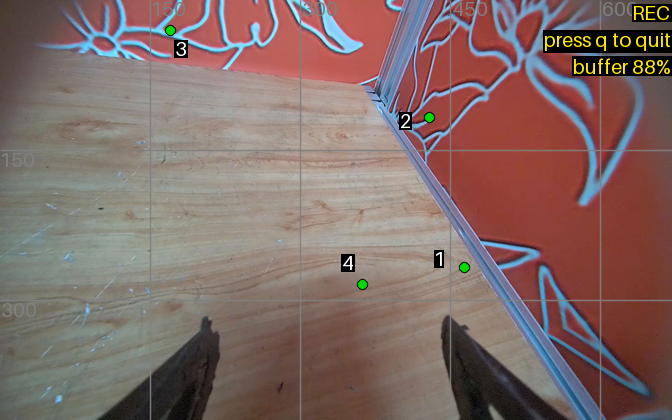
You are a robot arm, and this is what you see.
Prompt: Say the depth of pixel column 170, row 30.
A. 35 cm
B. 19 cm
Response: A. 35 cm

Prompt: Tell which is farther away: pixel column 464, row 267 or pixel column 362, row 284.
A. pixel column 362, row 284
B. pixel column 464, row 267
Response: B. pixel column 464, row 267

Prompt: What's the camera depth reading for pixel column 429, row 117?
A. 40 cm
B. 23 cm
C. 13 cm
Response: A. 40 cm

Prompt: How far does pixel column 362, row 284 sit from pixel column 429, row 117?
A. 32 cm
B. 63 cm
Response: A. 32 cm

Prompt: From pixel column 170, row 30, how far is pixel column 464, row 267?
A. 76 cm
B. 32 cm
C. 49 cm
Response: C. 49 cm

